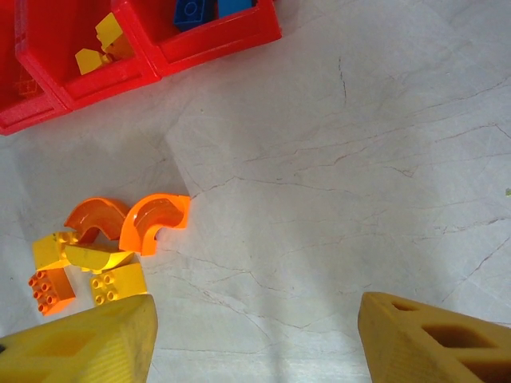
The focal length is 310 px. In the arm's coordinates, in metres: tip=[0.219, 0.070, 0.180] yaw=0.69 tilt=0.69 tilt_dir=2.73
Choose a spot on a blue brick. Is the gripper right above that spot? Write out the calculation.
Blue brick: pixel (194, 13)
Going straight down, the gripper lands at: (330, 263)
Offset right in the image: about -0.110 m
Offset up in the image: about 0.230 m
Image right, in the arm's axes = (cos(yaw), sin(yaw)) = (cos(0.69), sin(0.69)) = (0.771, 0.637)
Image up, in the arm's axes = (-sin(yaw), cos(yaw)) = (-0.637, 0.771)
Move = offset right * image right + offset up * image up = -0.110 * (0.771, 0.637) + 0.230 * (-0.637, 0.771) = (-0.231, 0.107) m
Goal = tip + move = (0.219, 0.070) + (-0.231, 0.107) = (-0.012, 0.177) m
Distance to move = sqrt((-0.231)^2 + 0.107^2) = 0.255 m
Lined up (within 0.02 m)? 0.255 >= 0.02, so no
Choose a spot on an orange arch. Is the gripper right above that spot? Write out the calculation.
Orange arch: pixel (156, 211)
Going straight down, the gripper lands at: (330, 263)
Offset right in the image: about -0.163 m
Offset up in the image: about 0.048 m
Image right, in the arm's axes = (cos(yaw), sin(yaw)) = (cos(0.69), sin(0.69)) = (0.771, 0.637)
Image up, in the arm's axes = (-sin(yaw), cos(yaw)) = (-0.637, 0.771)
Move = offset right * image right + offset up * image up = -0.163 * (0.771, 0.637) + 0.048 * (-0.637, 0.771) = (-0.156, -0.067) m
Goal = tip + move = (0.219, 0.070) + (-0.156, -0.067) = (0.063, 0.003) m
Distance to move = sqrt((-0.156)^2 + (-0.067)^2) = 0.170 m
Lined up (within 0.02 m)? 0.170 >= 0.02, so no
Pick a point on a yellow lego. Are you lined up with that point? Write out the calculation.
Yellow lego: pixel (121, 282)
Going straight down, the gripper lands at: (330, 263)
Offset right in the image: about -0.200 m
Offset up in the image: about -0.022 m
Image right, in the arm's axes = (cos(yaw), sin(yaw)) = (cos(0.69), sin(0.69)) = (0.771, 0.637)
Image up, in the arm's axes = (-sin(yaw), cos(yaw)) = (-0.637, 0.771)
Move = offset right * image right + offset up * image up = -0.200 * (0.771, 0.637) + (-0.022) * (-0.637, 0.771) = (-0.140, -0.144) m
Goal = tip + move = (0.219, 0.070) + (-0.140, -0.144) = (0.079, -0.074) m
Distance to move = sqrt((-0.140)^2 + (-0.144)^2) = 0.201 m
Lined up (within 0.02 m)? 0.201 >= 0.02, so no
